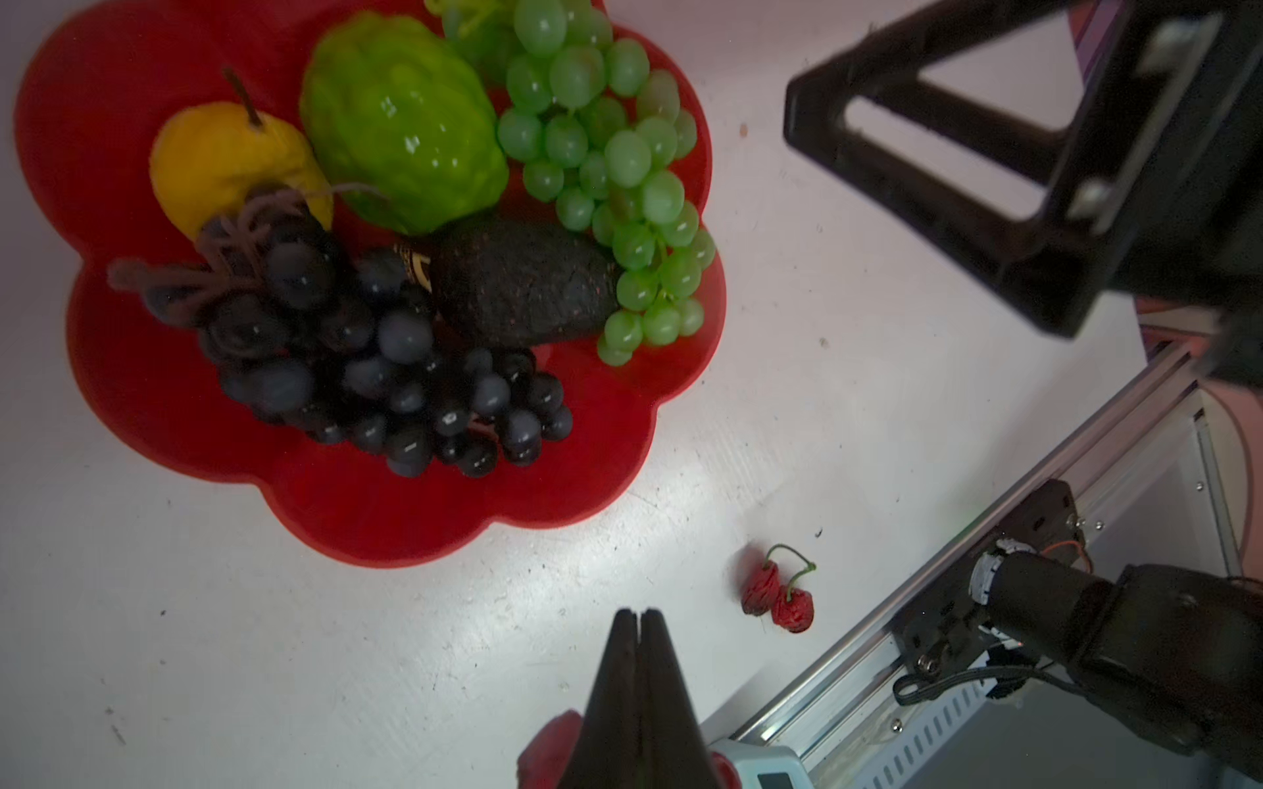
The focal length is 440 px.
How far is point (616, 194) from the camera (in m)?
0.187
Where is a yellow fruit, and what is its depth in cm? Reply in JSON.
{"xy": [212, 157], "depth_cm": 14.6}
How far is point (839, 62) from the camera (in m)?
0.102
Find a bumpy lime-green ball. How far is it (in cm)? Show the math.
Position in the image: (396, 110)
Endpoints: (316, 156), (481, 85)
Size in pixels = √((481 − 316)² + (156 − 85)²) = 180 px
Physical size ≈ 6.5 cm
Distance from the camera = focal length × physical size / size in pixels = 440 × 6.5 / 180 = 15.9 cm
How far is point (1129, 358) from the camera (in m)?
0.398
